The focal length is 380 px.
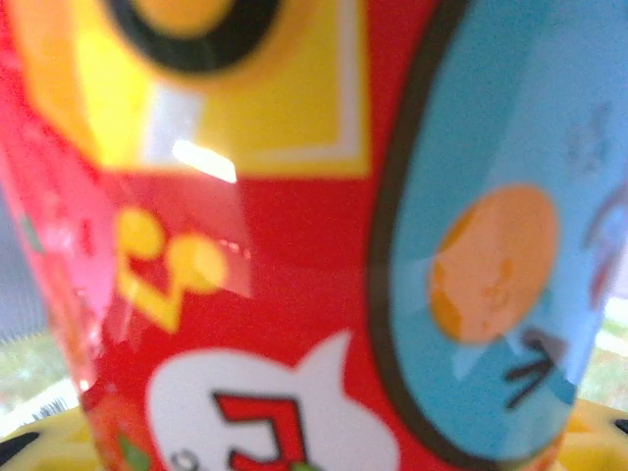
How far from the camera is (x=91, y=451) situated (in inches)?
2.38

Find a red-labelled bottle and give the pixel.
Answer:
[294, 294]

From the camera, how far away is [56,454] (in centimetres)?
5.8

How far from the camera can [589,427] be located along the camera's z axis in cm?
6.1

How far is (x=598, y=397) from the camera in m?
0.313

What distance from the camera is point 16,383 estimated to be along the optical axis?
28.8 centimetres

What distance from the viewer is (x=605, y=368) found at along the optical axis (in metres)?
0.313
